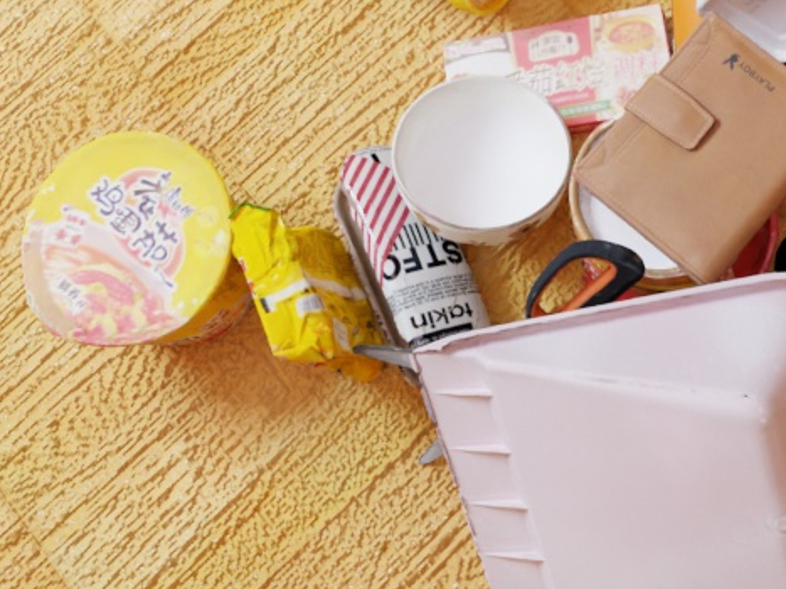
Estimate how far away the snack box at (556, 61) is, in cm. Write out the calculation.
Edges: (445, 77), (668, 34)
Real span ~ 15.3 cm
Span in the image = sqrt((668 - 445)**2 + (77 - 34)**2) = 227 px
Focal length ~ 1540 px
Depth = focal length * real span / span in the image = 1540 * 15.3 / 227 = 103.8 cm
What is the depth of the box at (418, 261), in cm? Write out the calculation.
Edges: (360, 149), (443, 338)
Real span ~ 13.5 cm
Span in the image = sqrt((443 - 360)**2 + (338 - 149)**2) = 206 px
Depth = focal length * real span / span in the image = 1540 * 13.5 / 206 = 100.9 cm
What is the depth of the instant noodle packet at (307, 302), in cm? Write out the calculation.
Edges: (239, 205), (371, 378)
Real span ~ 13.6 cm
Span in the image = sqrt((371 - 239)**2 + (378 - 205)**2) = 218 px
Depth = focal length * real span / span in the image = 1540 * 13.6 / 218 = 96.1 cm
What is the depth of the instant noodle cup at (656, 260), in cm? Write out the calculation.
Edges: (570, 217), (778, 217)
Real span ~ 13.0 cm
Span in the image = 778 - 570 = 208 px
Depth = focal length * real span / span in the image = 1540 * 13.0 / 208 = 96.2 cm
